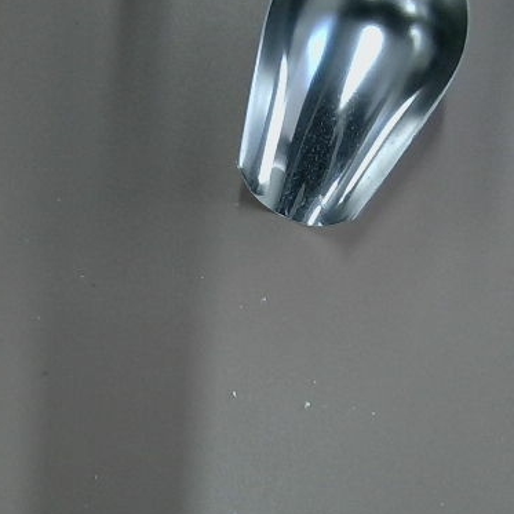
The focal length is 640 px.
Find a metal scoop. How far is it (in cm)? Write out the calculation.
Position in the image: (364, 35)
Endpoints: (257, 65), (436, 104)
Size in the image = sqrt((436 - 257)^2 + (104 - 65)^2) = 183 px
Real size ≈ 9.1 cm
Distance from the camera = focal length * real size / size in the image = 640 * 9.1 / 183 = 31.8 cm
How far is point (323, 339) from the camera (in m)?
0.350
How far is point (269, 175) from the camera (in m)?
0.331
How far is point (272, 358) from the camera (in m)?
0.351
